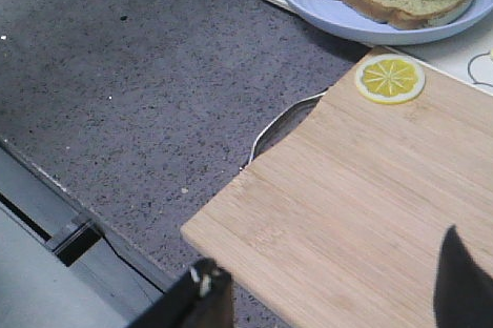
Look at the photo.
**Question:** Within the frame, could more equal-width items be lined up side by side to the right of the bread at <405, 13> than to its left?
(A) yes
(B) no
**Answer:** B

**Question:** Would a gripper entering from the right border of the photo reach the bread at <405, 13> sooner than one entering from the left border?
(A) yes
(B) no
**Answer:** A

